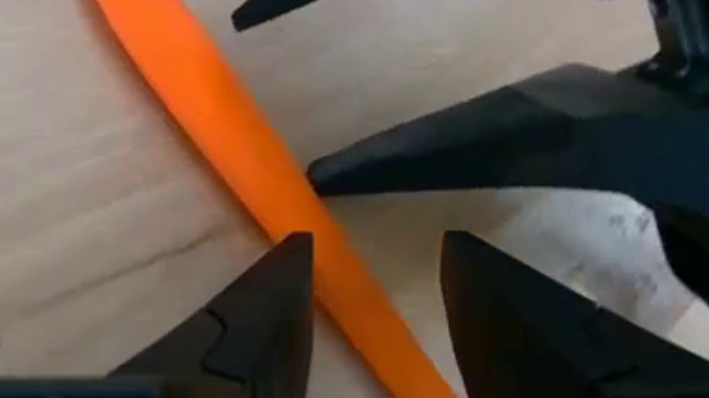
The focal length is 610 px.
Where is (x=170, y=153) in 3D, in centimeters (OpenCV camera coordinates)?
(-3.4, -0.8, 10.8)

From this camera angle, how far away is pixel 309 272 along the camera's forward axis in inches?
3.59

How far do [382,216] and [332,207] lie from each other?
0.040 feet

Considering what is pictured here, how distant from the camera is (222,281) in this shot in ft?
0.34

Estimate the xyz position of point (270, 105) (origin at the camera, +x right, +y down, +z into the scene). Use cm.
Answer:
(-1.8, -2.0, 12.6)

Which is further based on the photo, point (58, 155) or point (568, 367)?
point (58, 155)

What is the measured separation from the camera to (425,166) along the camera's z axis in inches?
4.60

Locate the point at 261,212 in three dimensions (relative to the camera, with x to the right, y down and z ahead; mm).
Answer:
(-17, 2, 110)

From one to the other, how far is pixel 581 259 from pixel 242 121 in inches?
3.80

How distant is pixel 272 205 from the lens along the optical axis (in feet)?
0.36

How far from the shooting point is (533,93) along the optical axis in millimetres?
120

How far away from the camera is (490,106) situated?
0.393ft

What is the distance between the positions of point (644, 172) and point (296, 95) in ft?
0.23

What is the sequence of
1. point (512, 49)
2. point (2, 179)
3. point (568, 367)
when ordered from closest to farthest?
1. point (568, 367)
2. point (2, 179)
3. point (512, 49)

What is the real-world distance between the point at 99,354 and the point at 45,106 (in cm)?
4.3

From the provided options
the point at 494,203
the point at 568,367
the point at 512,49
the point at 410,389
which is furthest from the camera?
the point at 512,49

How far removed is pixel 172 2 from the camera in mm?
117

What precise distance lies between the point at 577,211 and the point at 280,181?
9.3 cm

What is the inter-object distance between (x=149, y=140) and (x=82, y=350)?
38 mm

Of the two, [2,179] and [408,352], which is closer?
[2,179]

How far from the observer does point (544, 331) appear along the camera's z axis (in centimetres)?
7.1

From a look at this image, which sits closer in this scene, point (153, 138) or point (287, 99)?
point (153, 138)

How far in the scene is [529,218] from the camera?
0.16m
